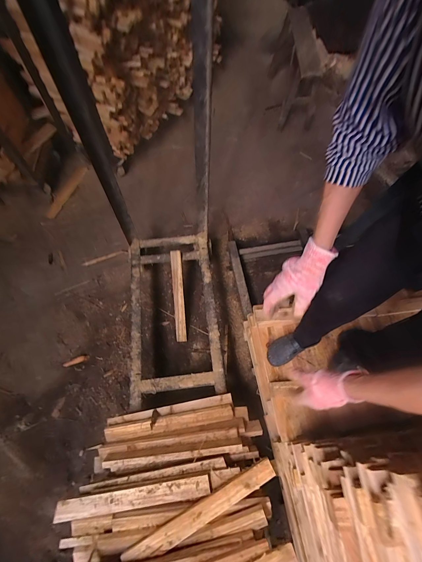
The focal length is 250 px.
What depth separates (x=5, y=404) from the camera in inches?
48.73

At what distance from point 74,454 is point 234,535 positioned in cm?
80.2

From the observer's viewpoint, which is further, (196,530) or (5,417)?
(5,417)

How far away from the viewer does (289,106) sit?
2005 millimetres

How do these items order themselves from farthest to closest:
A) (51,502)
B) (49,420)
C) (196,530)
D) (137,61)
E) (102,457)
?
(137,61) > (49,420) > (51,502) > (102,457) > (196,530)

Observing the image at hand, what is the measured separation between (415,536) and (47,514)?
1335 millimetres

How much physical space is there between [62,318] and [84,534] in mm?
963

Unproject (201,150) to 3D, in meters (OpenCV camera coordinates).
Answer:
(-0.035, -0.489, 0.950)

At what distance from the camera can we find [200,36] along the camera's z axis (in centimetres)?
63.9

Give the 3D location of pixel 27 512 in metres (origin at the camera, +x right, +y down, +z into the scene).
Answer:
(-0.751, 0.952, 1.045)

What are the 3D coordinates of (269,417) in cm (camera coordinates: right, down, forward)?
(23.0, 54.2, 100.7)

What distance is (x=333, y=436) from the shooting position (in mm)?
886

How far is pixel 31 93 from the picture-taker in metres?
1.64

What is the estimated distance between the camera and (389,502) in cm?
37.8

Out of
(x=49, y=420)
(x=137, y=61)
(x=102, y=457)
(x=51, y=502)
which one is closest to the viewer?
(x=102, y=457)

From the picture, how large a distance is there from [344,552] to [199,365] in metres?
0.89

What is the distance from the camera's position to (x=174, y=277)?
1.35 meters

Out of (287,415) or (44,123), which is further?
(44,123)

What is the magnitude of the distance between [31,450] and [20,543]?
0.31 m

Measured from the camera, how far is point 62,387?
1269mm

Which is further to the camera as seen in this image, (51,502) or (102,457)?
(51,502)

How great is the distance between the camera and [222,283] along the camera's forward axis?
1.53 m

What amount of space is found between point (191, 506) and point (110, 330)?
0.91m
